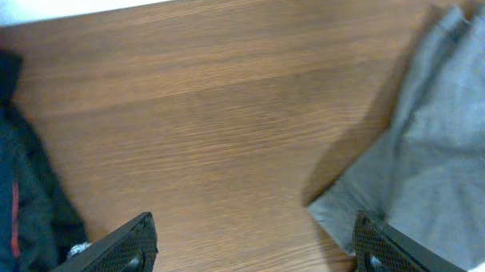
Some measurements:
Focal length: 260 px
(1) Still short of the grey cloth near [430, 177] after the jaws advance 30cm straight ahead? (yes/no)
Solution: no
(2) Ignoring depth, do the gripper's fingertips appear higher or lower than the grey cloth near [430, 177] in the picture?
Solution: lower
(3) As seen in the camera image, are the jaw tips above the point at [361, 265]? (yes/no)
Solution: yes
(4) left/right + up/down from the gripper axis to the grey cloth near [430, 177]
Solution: right 20.3cm, down 10.5cm
